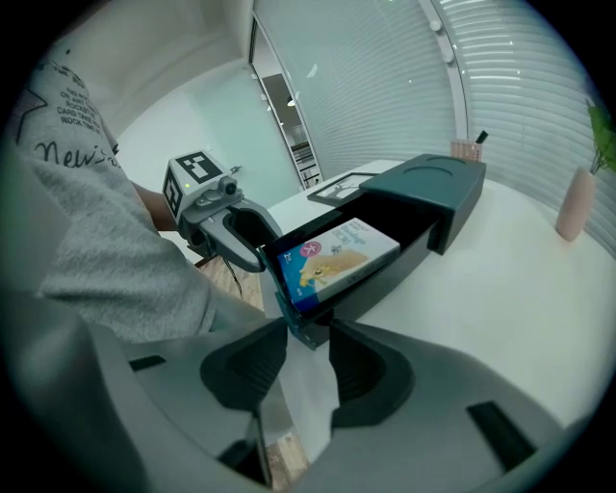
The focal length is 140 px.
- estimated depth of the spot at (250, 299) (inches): 48
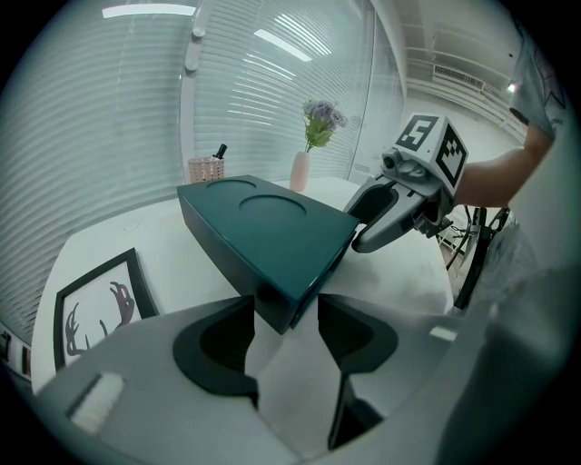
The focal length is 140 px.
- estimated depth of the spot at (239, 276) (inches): 5
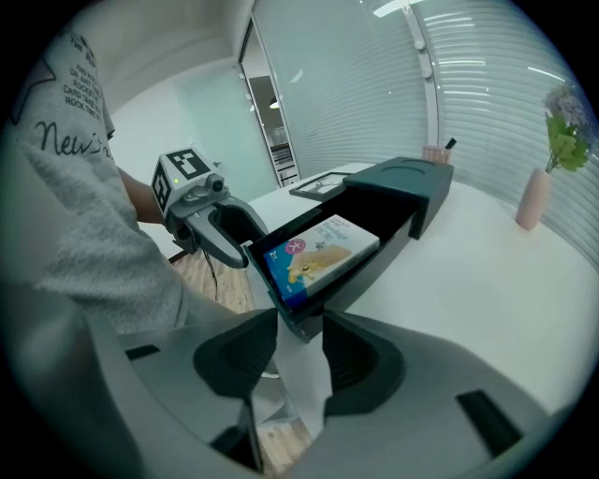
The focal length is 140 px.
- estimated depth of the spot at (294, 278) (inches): 6
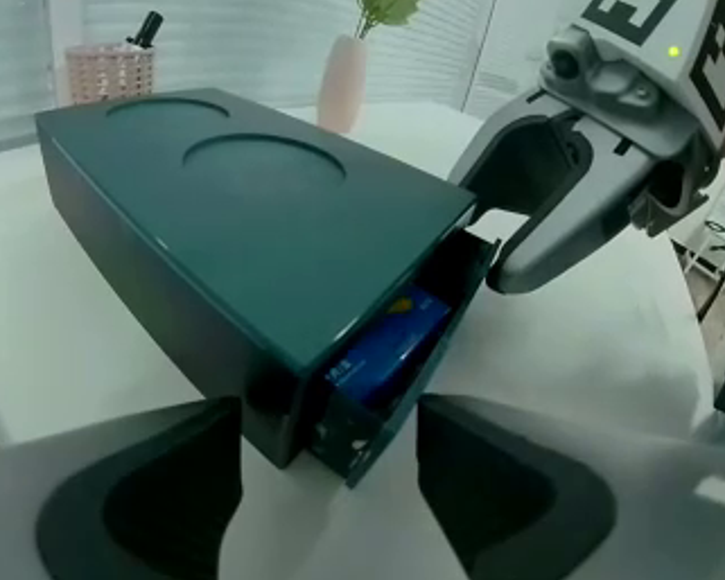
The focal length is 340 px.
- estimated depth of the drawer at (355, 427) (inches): 4
